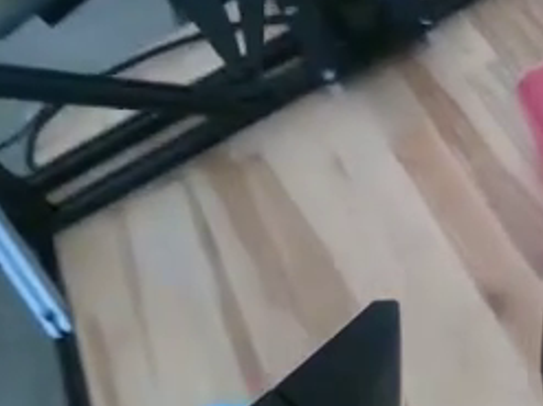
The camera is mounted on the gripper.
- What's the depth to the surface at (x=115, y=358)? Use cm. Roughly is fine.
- 64 cm
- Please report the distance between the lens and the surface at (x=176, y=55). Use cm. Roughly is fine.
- 80 cm
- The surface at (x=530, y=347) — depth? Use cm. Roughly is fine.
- 49 cm
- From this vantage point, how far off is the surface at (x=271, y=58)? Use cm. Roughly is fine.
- 73 cm
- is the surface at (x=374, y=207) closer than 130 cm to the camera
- yes
